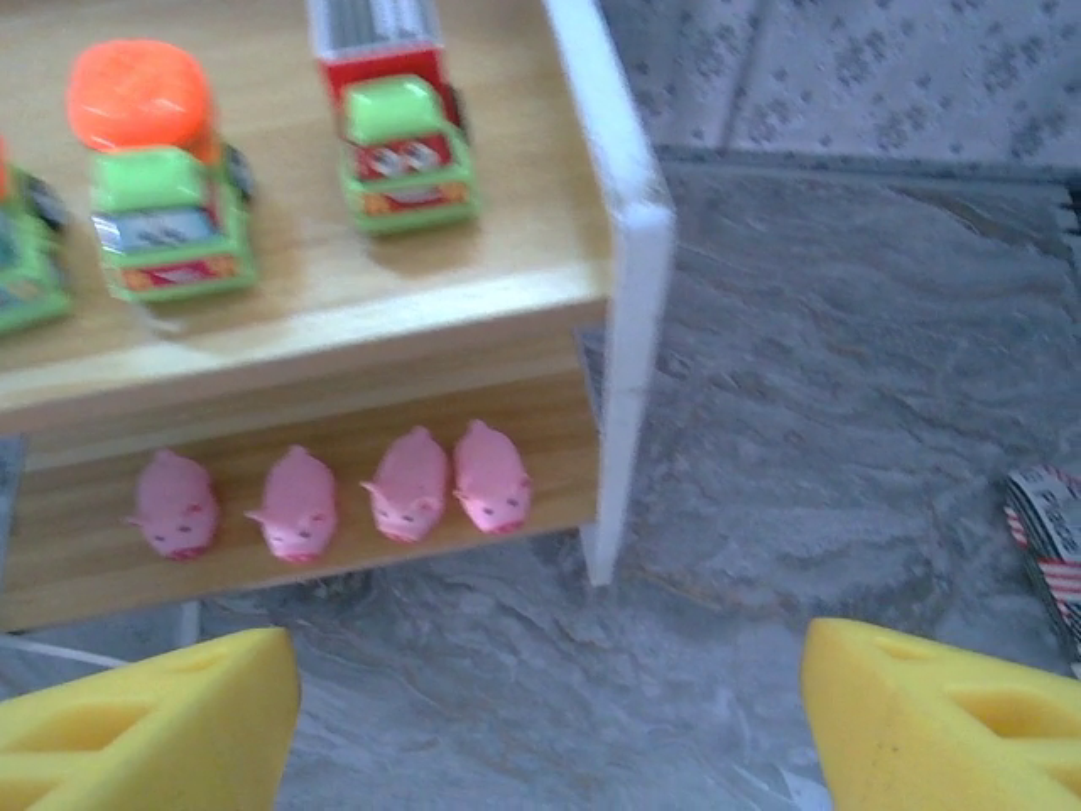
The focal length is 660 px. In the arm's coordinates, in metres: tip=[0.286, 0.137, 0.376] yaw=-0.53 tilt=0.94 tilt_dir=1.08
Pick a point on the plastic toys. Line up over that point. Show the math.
Plastic toys: pixel (411, 485)
Spot straight below the gripper: (584, 738)
Error right in the image ≈ -0.069 m
Error up in the image ≈ 0.096 m
Image right, in the arm's axes = (cos(yaw), sin(yaw)) = (cos(-0.53), sin(-0.53)) = (0.863, -0.506)
Image up, in the arm's axes = (-sin(yaw), cos(yaw)) = (0.506, 0.863)
Move = error right * image right + error up * image up = -0.069 * (0.863, -0.506) + 0.096 * (0.506, 0.863) = (-0.011, 0.118) m
Target = tip + move = (0.286, 0.137) + (-0.011, 0.118) = (0.275, 0.255) m
Length of the move = sqrt((-0.011)^2 + 0.118^2) = 0.119 m
Lined up before moving (within 0.02 m)? 0.119 >= 0.02, so no
